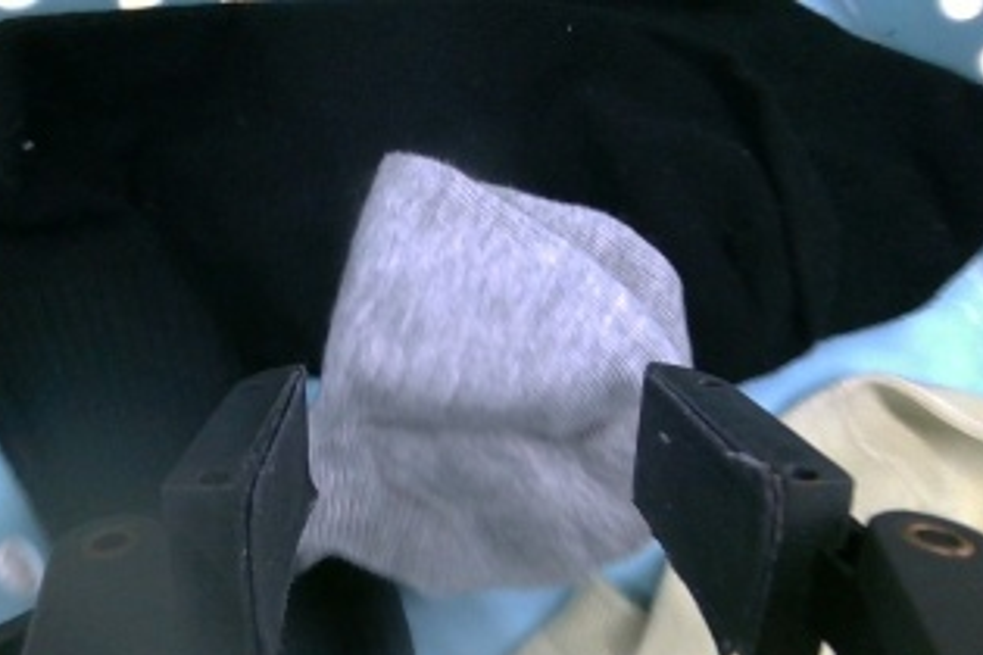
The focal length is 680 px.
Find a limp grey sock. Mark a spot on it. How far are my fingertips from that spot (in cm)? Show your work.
Where the fingertips would meet: at (467, 426), depth ≈ 11.2 cm
Limp grey sock: at (510, 313), depth ≈ 11.3 cm
Ahead = object depth - fingertip depth = 11.3 - 11.2 = 0.1 cm
Right of the fingertips ≈ 0.7 cm
Down from the fingertips ≈ -1.9 cm
Total distance = sqrt(ahead^2 + right^2 + down^2) = sqrt(0.1^2 + 0.7^2 + (-1.9)^2) = 2.0 cm
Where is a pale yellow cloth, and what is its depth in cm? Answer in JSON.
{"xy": [950, 456], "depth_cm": 14.5}
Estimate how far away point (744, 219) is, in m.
0.132
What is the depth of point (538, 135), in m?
0.140
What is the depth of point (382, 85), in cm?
14.0
